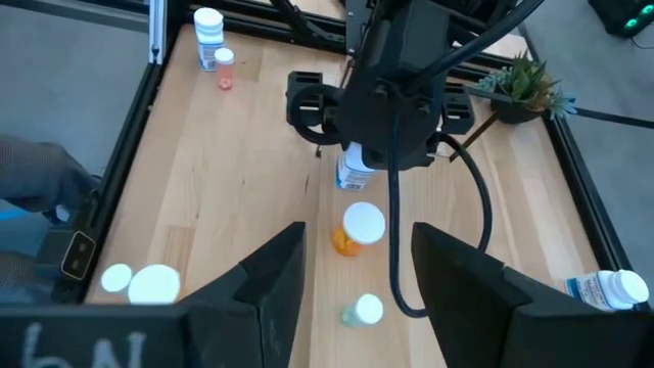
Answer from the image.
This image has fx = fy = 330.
With 40 cm more along my pointing direction, would I still be short of the white bottle cap at x=364, y=223?
=> no
Hey, is the hand aimed at the white bottle cap at x=364, y=223 to within about 5.1 cm?
=> no
